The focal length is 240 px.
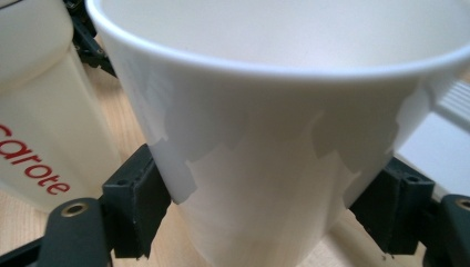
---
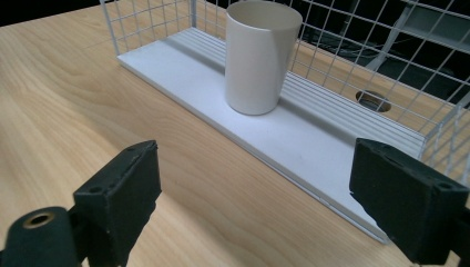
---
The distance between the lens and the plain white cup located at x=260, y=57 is 22.5cm.
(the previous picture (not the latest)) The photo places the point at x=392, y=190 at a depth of 6.7cm.
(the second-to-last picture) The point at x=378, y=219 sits 7.3cm from the camera.
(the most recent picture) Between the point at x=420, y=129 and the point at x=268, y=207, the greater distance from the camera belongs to the point at x=420, y=129.
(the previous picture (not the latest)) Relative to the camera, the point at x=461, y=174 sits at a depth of 18.2cm.
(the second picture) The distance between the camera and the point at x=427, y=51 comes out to 169.7cm.
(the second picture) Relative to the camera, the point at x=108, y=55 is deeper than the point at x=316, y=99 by 6.8cm.
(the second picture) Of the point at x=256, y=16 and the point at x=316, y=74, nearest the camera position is the point at x=256, y=16.
